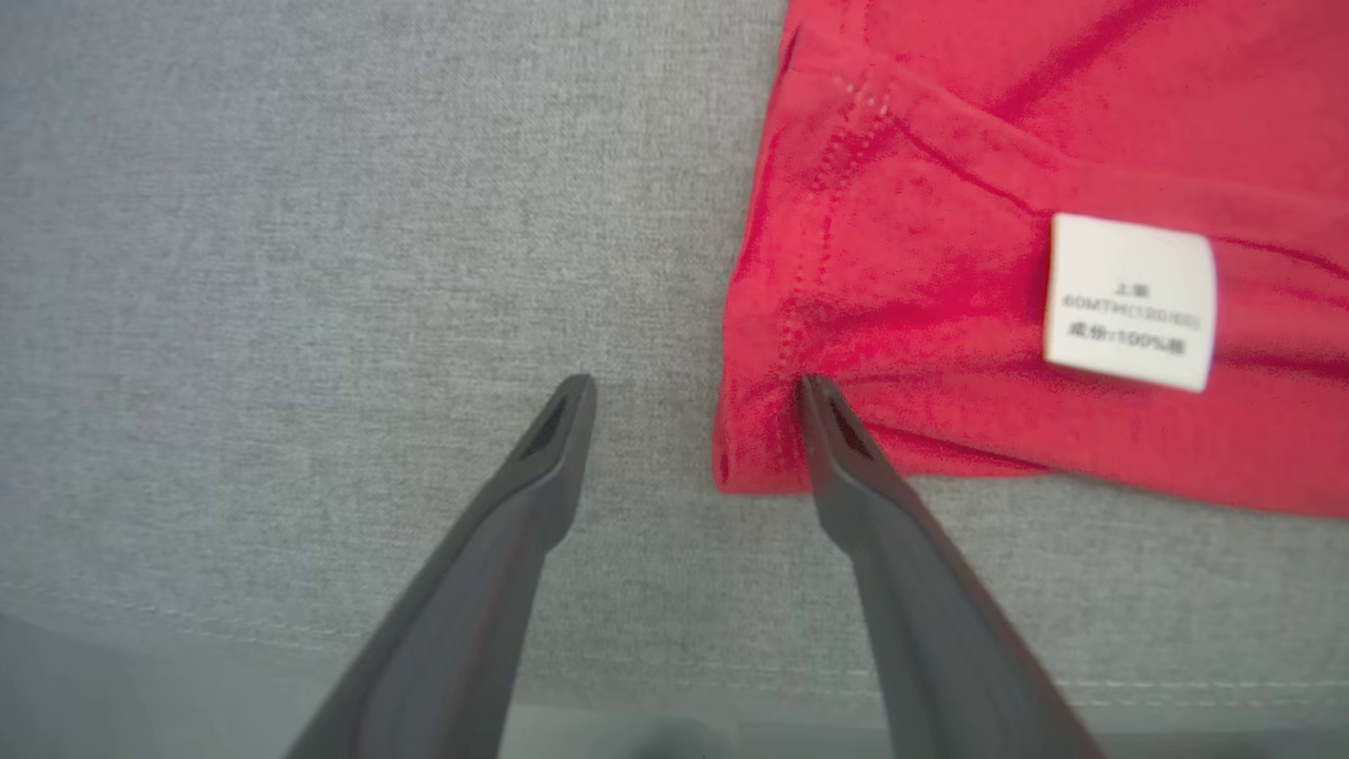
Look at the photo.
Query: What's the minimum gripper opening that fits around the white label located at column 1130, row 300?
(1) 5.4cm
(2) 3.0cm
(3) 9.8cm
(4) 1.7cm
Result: (2) 3.0cm
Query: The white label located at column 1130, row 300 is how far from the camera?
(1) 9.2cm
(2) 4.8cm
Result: (1) 9.2cm
